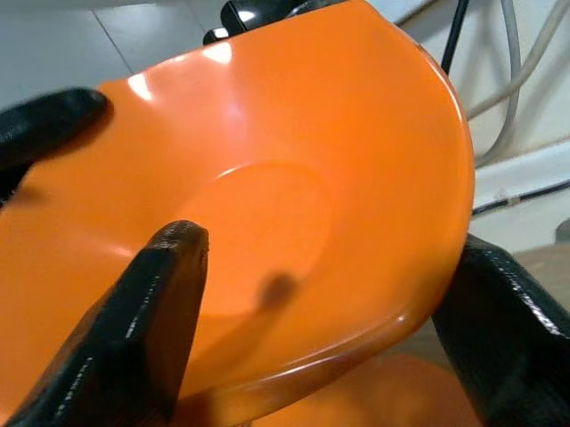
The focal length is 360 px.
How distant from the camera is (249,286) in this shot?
0.482 feet

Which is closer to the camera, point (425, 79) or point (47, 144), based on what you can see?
point (425, 79)

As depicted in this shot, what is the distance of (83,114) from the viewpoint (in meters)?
0.196

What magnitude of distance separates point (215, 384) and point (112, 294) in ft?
0.093

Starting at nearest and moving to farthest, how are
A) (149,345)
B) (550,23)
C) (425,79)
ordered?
(149,345) < (425,79) < (550,23)

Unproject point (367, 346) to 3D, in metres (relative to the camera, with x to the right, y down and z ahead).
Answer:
(0.016, 0.026, 0.068)

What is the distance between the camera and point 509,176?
35.2 cm

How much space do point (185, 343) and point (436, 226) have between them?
2.42 inches

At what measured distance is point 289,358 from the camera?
73 mm

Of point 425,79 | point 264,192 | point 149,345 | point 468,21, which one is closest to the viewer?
point 149,345

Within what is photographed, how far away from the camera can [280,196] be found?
0.170 m

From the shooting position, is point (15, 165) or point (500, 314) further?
point (15, 165)

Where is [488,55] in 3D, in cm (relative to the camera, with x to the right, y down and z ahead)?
(18.5, -14.0, 32.0)

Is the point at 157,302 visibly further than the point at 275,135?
No

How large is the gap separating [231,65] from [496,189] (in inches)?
11.78

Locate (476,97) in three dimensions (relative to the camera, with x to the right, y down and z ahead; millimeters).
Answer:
(186, -109, 344)

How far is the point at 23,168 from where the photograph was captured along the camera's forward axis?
0.605 ft

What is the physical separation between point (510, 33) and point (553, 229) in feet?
0.532

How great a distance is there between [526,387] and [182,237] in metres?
0.074

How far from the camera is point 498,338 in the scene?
0.066 m

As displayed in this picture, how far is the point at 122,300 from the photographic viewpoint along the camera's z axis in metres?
0.063

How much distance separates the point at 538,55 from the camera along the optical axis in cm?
23.7

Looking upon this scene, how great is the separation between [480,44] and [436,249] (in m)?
0.324
